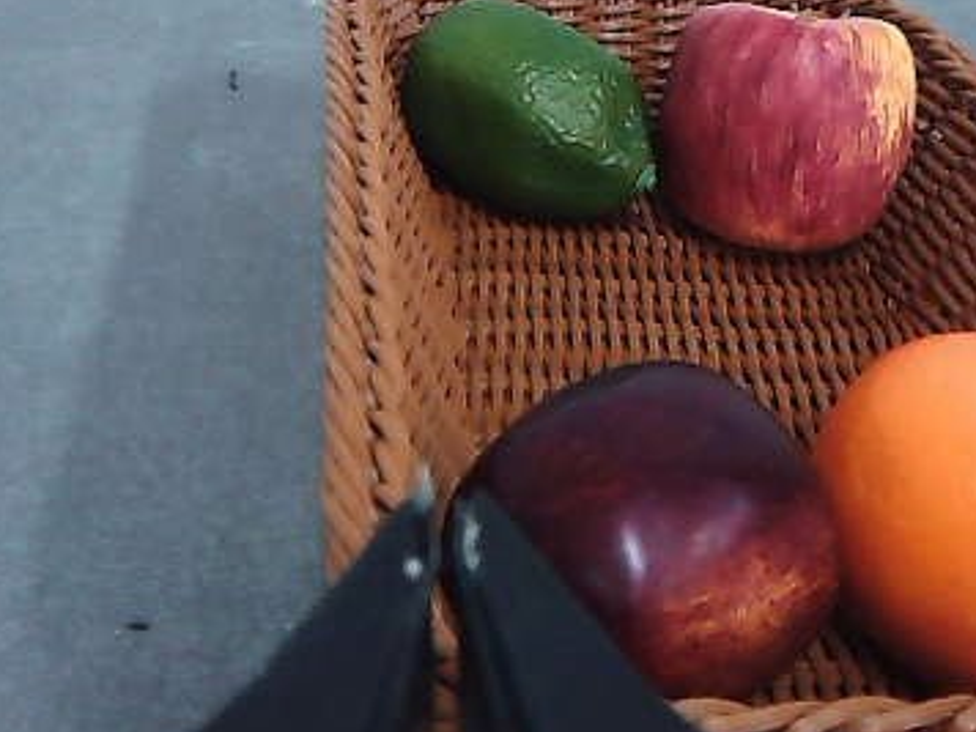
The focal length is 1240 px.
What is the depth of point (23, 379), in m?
0.32
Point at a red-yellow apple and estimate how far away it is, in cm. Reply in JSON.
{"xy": [785, 122], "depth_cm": 33.6}
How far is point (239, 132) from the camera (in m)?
0.43
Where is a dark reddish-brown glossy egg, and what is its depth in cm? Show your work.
Pixel: (656, 525)
Edges: (560, 393), (804, 645)
Apparent size = √((804 − 560)² + (645 − 393)²) = 351 px
True size ≈ 5.8 cm
Distance from the camera = focal length × true size / apparent size = 1240 × 5.8 / 351 = 20.5 cm
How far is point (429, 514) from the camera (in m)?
0.12
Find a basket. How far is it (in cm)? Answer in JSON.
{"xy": [505, 302], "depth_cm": 34.3}
